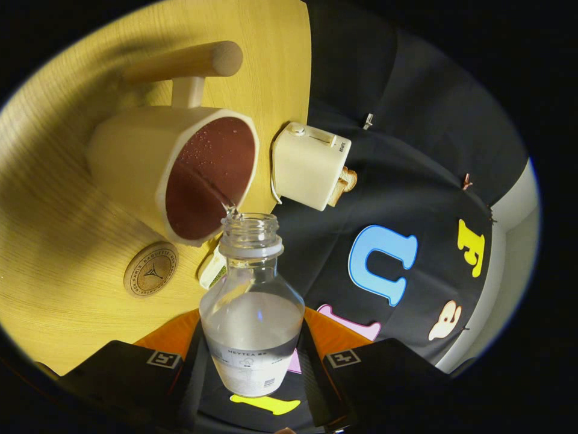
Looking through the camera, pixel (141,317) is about 19.2 centimeters away.
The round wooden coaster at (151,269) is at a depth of 18.3 centimeters.
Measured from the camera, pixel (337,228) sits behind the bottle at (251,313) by 64.9 centimeters.
